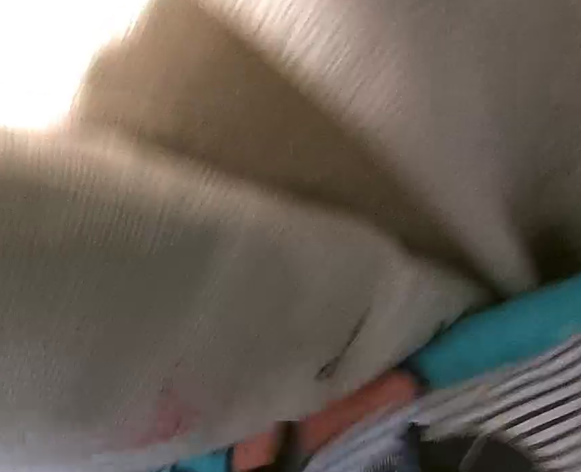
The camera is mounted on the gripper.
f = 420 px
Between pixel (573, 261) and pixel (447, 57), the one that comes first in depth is pixel (447, 57).
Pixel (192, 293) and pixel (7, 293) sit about 2 inches from each other.
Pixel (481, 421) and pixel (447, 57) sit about 6 inches from each other.
